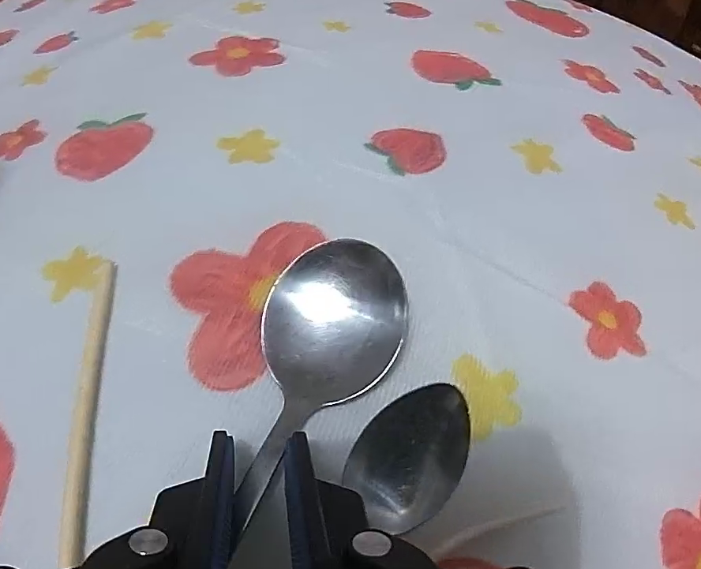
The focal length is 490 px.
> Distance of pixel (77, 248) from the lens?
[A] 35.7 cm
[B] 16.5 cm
[B] 16.5 cm
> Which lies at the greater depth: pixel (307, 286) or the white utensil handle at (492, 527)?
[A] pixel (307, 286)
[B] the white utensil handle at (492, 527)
[A] pixel (307, 286)
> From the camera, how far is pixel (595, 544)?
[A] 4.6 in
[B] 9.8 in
[A] 4.6 in
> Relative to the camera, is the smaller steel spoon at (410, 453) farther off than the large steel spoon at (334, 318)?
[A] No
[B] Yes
[A] No
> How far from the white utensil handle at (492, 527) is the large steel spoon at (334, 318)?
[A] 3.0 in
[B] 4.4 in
[A] 3.0 in
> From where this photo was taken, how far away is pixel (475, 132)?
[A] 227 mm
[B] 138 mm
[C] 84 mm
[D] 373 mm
[A] 227 mm
